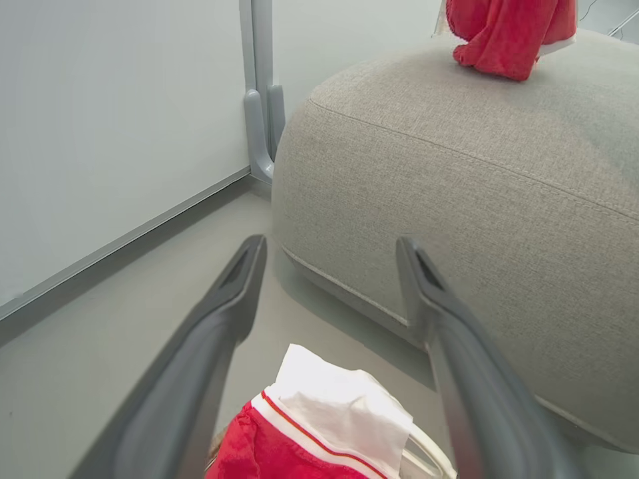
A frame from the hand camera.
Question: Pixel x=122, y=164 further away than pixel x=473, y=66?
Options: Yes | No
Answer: Yes

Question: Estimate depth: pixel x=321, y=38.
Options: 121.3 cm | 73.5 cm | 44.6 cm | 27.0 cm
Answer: 73.5 cm

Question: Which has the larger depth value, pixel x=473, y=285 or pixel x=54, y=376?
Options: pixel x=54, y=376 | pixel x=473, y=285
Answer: pixel x=54, y=376

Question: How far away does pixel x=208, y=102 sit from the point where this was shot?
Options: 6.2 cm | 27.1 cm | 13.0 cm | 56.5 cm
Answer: 56.5 cm

